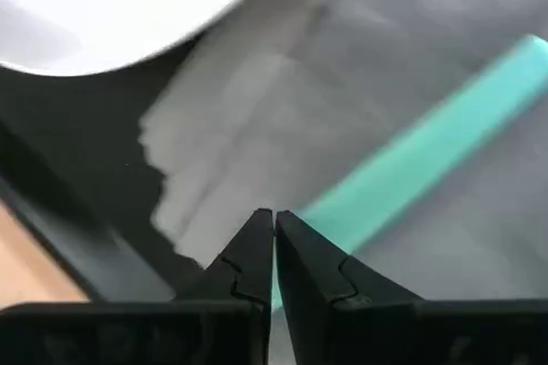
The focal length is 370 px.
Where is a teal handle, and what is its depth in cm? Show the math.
Position in the image: (393, 179)
Opposite edges: (422, 118), (457, 163)
Size in the image = √((457 - 422)² + (163 - 118)²) = 57 px
Actual size ≈ 1.5 cm
Depth = focal length × actual size / size in the image = 370 × 1.5 / 57 = 9.7 cm
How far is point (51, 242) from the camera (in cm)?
19.4
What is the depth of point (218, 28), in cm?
12.0
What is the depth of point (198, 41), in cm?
12.5
